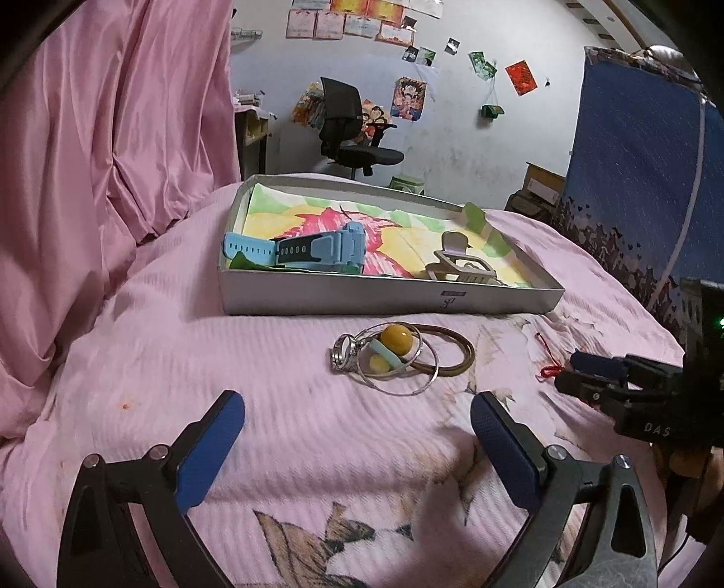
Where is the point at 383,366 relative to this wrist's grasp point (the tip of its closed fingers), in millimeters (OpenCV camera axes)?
(14, -8, 15)

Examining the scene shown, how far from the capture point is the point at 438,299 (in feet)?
0.661

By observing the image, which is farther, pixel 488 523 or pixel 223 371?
pixel 223 371

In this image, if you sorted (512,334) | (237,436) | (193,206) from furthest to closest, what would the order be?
(193,206), (512,334), (237,436)

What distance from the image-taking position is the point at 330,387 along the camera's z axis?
0.133m

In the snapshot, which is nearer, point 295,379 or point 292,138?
point 295,379

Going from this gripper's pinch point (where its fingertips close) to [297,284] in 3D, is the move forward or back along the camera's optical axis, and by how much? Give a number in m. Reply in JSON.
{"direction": "forward", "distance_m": 0.033}

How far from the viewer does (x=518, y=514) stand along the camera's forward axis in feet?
0.261

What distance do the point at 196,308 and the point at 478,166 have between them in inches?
104.35

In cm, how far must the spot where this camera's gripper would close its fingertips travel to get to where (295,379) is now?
3.1

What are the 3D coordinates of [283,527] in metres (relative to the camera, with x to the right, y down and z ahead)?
(-0.024, 0.070, 0.070)

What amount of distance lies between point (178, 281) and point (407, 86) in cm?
229.2

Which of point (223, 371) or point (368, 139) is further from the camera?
point (368, 139)

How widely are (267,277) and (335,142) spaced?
170.6cm

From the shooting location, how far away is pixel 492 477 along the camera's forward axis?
0.089 meters

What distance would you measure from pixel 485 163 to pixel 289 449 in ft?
8.983

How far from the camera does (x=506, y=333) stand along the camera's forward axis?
0.684ft

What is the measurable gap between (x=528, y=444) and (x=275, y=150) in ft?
7.202

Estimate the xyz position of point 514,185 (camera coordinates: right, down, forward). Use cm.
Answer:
(158.1, -130.6, 226.1)

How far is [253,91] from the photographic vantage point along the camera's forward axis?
1.394 meters

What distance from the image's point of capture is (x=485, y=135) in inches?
75.07

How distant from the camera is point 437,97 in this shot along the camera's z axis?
5.437 ft

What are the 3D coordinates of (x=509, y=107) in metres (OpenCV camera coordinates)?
(1.386, -1.899, 1.728)

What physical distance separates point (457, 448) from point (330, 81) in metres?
1.981

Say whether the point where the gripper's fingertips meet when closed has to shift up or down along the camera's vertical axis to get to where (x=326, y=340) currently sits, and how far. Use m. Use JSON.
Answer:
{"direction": "up", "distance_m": 0.020}

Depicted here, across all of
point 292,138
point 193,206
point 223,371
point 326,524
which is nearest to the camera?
point 326,524

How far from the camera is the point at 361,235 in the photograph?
0.180 m
